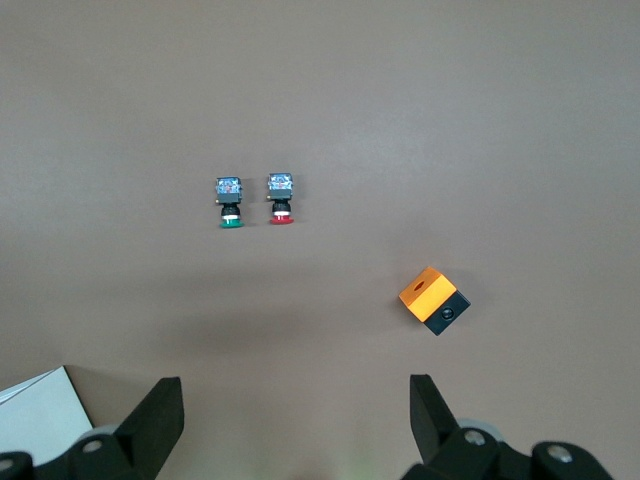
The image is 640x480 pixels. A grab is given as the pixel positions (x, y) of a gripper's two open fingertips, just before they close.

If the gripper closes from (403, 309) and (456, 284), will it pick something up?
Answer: Yes

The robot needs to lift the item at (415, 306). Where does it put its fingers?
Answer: [[412, 318], [458, 284]]

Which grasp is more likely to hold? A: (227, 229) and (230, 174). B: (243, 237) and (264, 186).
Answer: A

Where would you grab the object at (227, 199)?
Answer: [[214, 202], [248, 202]]

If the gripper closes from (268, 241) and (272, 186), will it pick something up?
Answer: No

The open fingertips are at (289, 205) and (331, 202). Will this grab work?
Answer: No

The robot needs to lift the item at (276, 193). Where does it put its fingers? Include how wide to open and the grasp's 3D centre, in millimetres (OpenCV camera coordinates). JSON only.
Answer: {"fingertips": [[265, 199], [298, 199]], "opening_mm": 54, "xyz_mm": [-65, -68, 627]}

